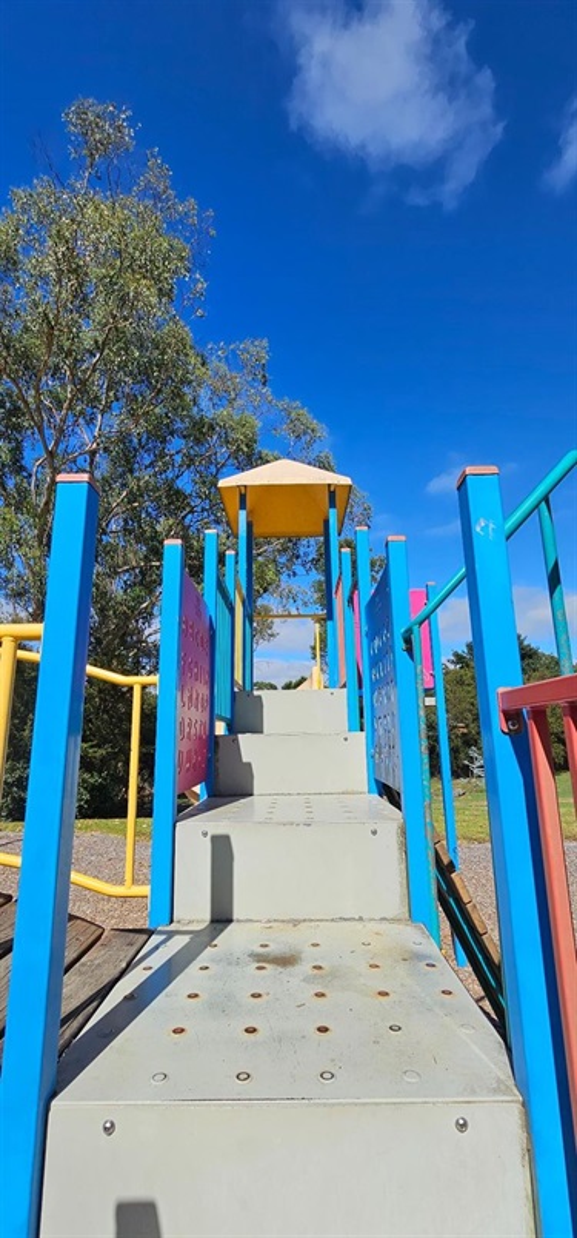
Prompt: Estimate the distance between the camera and the vertical blue pole at [411, 747].
Response: 2.53m from the camera.

Prompt: How long is the metal platform at [291, 859] in actual size?
Response: Probably 0.82m.

